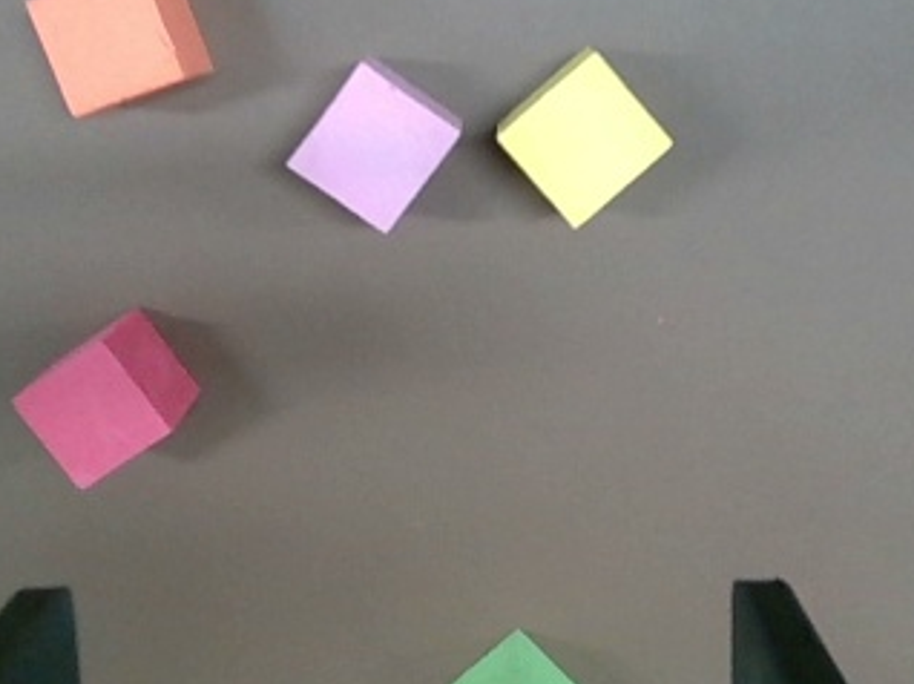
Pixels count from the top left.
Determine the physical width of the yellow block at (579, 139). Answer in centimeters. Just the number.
6.3

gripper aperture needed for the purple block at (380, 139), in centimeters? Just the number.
5.8

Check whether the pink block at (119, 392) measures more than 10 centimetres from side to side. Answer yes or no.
no

